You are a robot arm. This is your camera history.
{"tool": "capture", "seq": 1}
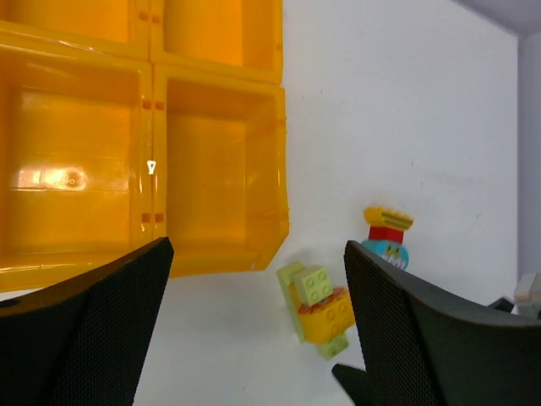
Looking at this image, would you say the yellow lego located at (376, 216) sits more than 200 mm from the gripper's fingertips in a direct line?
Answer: yes
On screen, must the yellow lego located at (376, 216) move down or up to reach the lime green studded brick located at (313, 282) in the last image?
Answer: down
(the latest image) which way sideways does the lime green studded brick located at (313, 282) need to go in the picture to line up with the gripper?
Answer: left
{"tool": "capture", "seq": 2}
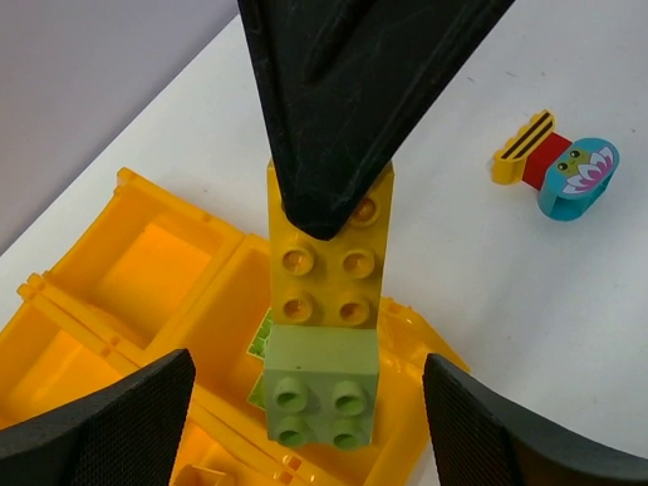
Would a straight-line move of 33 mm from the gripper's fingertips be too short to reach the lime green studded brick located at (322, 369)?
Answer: no
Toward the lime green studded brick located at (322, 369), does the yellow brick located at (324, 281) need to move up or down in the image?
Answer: down
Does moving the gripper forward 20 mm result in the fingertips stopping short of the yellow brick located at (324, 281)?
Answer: no
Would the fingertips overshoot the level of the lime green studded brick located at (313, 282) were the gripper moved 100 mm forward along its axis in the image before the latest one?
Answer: yes
